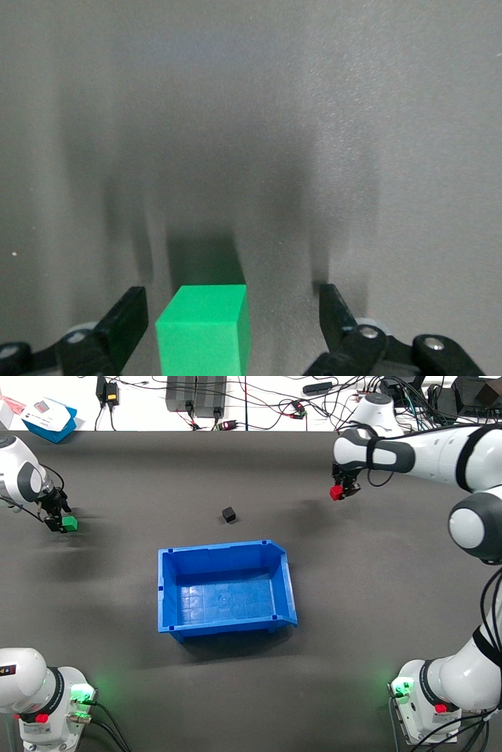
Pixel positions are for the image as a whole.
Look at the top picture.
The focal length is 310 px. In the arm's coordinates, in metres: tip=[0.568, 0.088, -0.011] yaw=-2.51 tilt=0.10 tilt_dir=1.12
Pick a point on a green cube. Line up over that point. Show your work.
Green cube: pixel (203, 328)
Where the gripper would land: (234, 306)
Offset right in the image ~ -0.006 m
Offset up in the image ~ 0.011 m (measured in the arm's xy plane; from this camera angle, the point appears below the landing spot)
Image right, in the arm's axes = (cos(yaw), sin(yaw)) = (cos(-2.51), sin(-2.51)) = (-0.807, -0.590)
Image up, in the arm's axes = (-sin(yaw), cos(yaw)) = (0.590, -0.807)
Move = offset right * image right + offset up * image up = -0.006 * (-0.807, -0.590) + 0.011 * (0.590, -0.807) = (0.011, -0.005) m
New position = tip + move = (0.568, 0.088) + (0.011, -0.005) = (0.579, 0.083) m
Distance to move = sqrt(0.011**2 + (-0.005)**2) = 0.012 m
Already lined up (within 0.02 m)? 0.012 < 0.02, so yes
